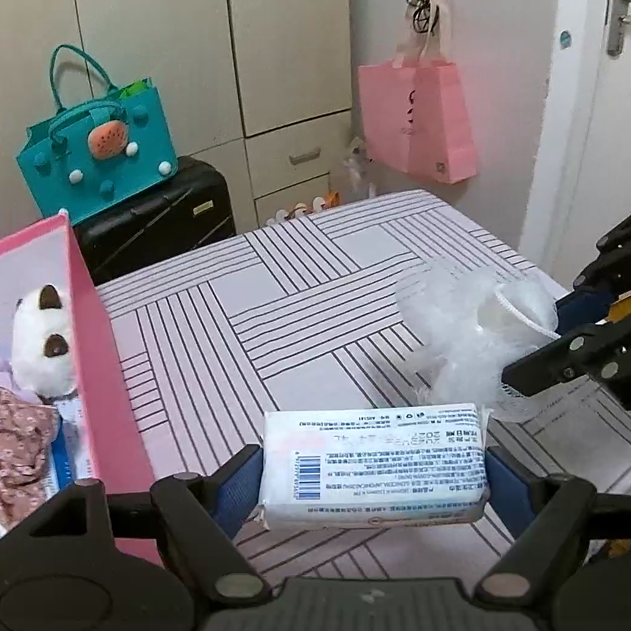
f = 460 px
1. If this photo were converted to a disparity image with closer points shown lighter, which would be lighter, the white tissue pack at (362, 467) or the white panda plush at (44, 368)?
The white tissue pack.
2. Which direction of camera yaw, left or right, would bring the white panda plush at (44, 368) closer to the middle of the image?
Left.
3. Looking at this photo, which side of the white tissue pack at (362, 467) holds the white panda plush at (44, 368), left or right?
Left.
